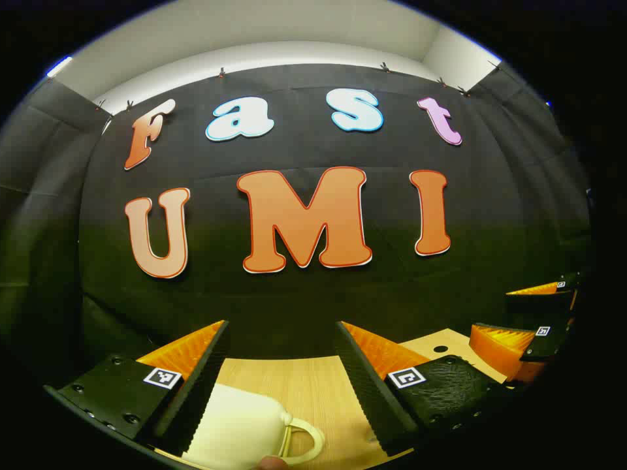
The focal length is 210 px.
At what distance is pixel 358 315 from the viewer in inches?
25.15

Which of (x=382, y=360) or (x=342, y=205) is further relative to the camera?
(x=342, y=205)

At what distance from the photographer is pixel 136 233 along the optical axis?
1.834 ft

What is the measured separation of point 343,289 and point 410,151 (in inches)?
23.70

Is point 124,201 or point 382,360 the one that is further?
point 124,201

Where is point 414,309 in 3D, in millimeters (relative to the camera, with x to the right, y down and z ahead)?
(382, 301, 664)

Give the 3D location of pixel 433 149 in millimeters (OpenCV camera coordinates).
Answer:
(485, -377, 659)

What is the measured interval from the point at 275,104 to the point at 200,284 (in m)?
0.766

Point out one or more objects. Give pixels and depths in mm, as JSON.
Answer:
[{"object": "table", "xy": [315, 385], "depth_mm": 488}]

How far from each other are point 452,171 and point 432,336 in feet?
2.434

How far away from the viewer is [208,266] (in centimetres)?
58.0

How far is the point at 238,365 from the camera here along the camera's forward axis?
0.594m

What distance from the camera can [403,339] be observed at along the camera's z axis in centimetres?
66.2

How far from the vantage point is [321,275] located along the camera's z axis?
24.45 inches

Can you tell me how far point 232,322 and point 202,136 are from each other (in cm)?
74.3

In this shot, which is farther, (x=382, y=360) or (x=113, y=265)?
(x=113, y=265)

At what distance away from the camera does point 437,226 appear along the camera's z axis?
2.152 feet

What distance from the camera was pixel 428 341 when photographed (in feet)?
2.068
